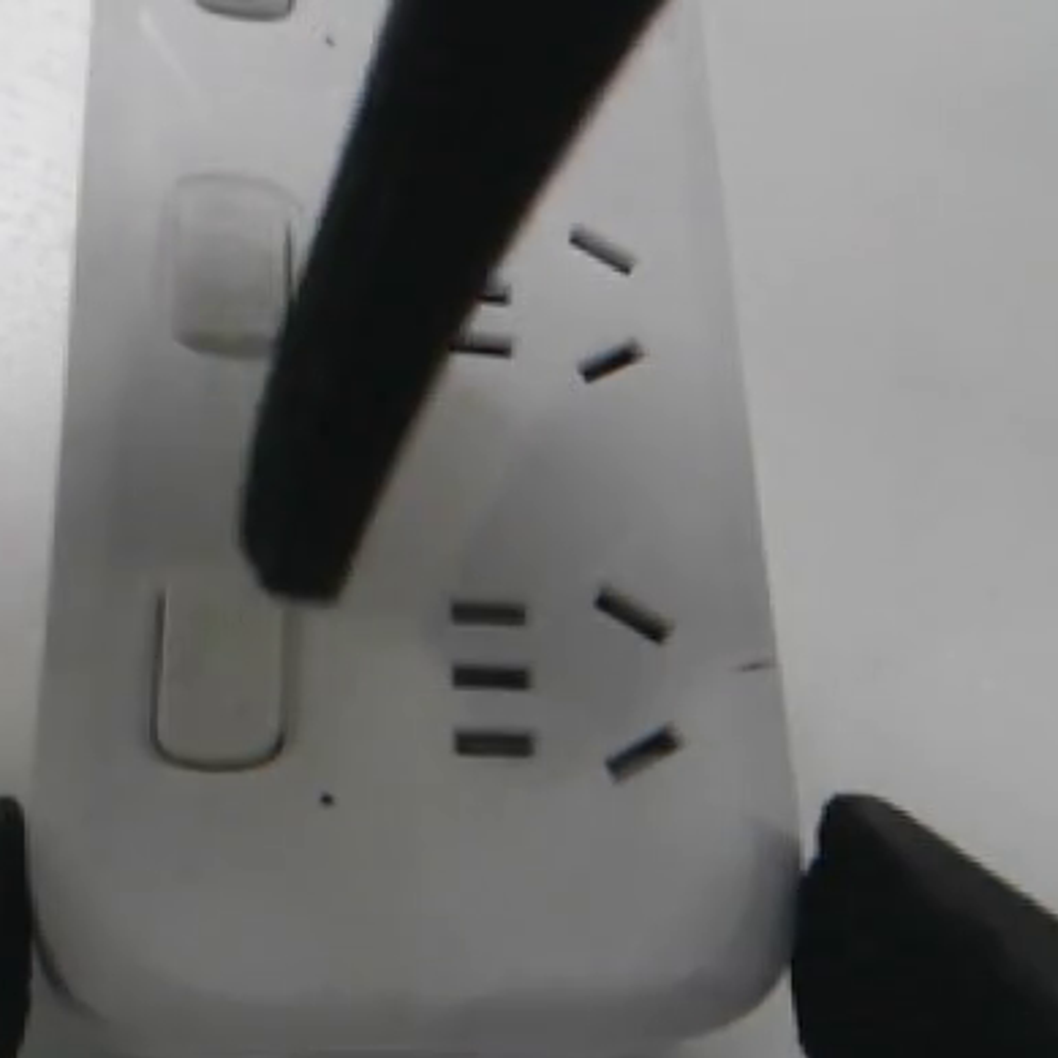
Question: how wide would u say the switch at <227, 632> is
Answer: 1.1 cm

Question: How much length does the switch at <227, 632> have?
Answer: 1.7 cm

